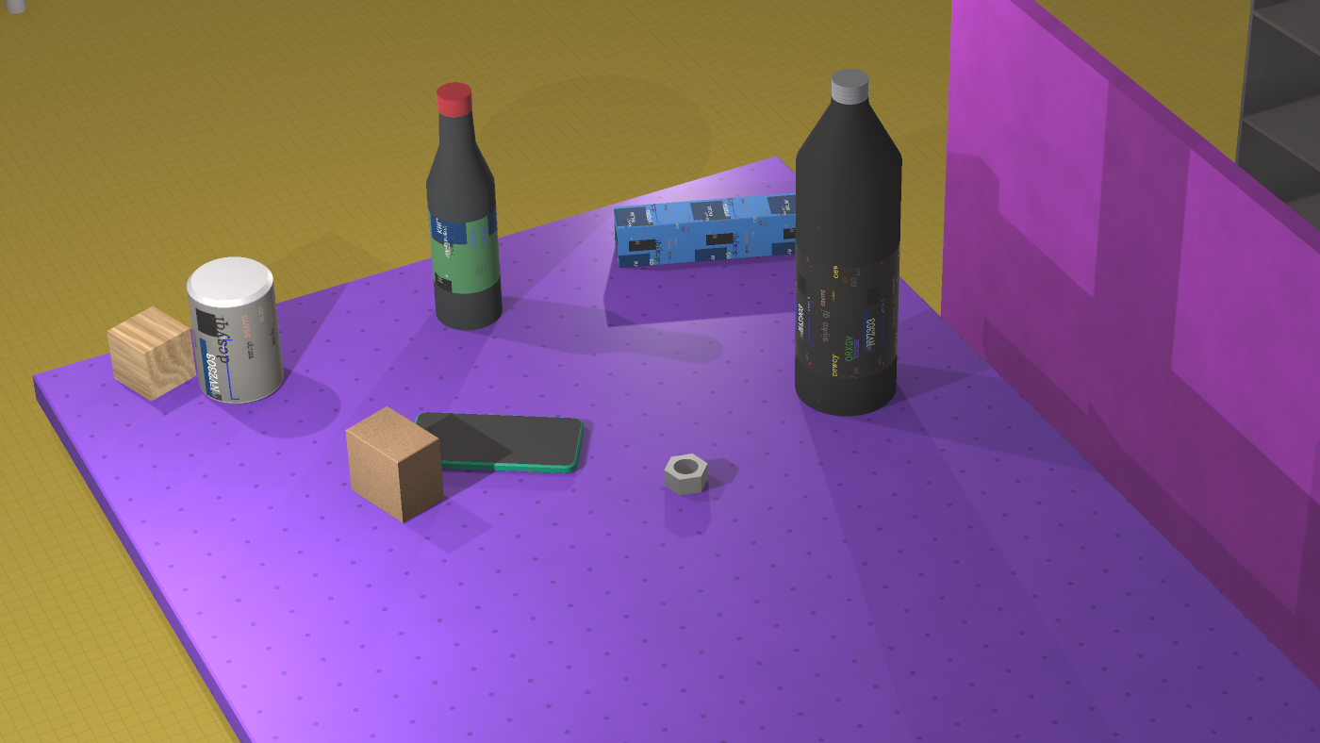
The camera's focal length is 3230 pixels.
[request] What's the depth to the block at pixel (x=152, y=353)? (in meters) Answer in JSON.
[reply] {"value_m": 2.79}
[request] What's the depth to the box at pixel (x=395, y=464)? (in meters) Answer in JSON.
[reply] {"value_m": 2.64}
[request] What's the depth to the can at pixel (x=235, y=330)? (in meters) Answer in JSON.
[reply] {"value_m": 2.76}
